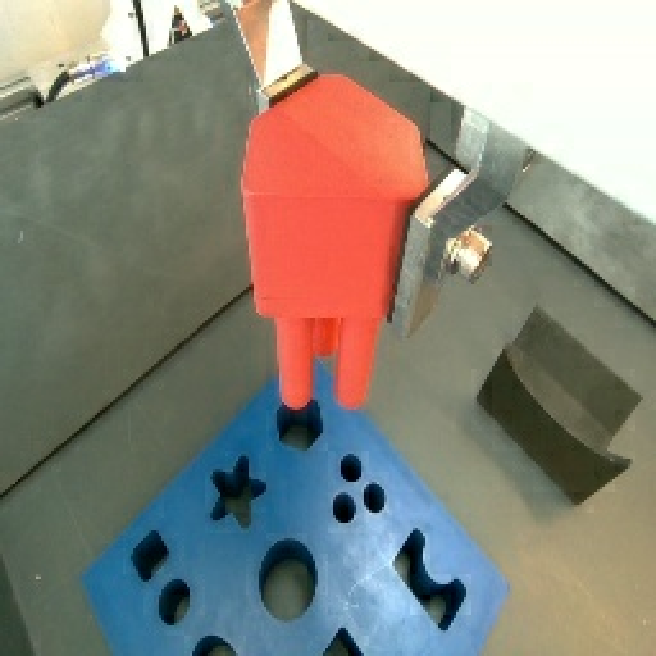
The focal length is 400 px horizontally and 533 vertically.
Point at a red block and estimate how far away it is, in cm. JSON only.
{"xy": [329, 196], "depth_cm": 11.6}
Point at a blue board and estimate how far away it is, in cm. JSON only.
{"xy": [298, 552], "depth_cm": 33.3}
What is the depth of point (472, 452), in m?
0.407
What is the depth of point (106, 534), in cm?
35.5
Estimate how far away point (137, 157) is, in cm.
40.4
